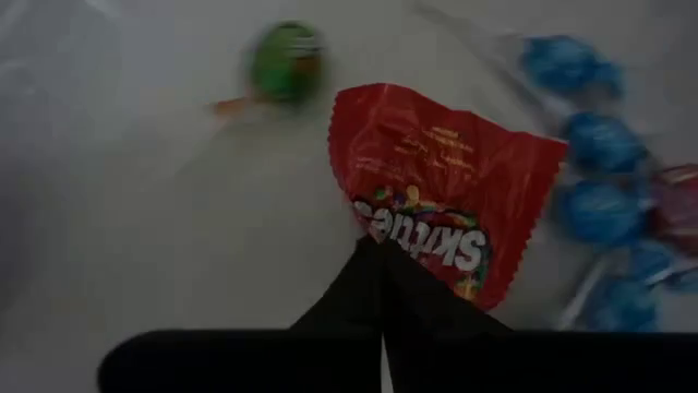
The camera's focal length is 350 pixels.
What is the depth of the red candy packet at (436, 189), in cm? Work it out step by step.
Real size ≈ 7.0 cm
Edges: (329, 145), (530, 228)
Size in the image = √((530 - 329)² + (228 - 145)²) = 217 px
Depth = focal length · real size / size in the image = 350 · 7.0 / 217 = 11.3 cm
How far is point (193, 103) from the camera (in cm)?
15.6
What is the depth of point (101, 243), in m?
0.157
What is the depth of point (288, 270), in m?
0.147
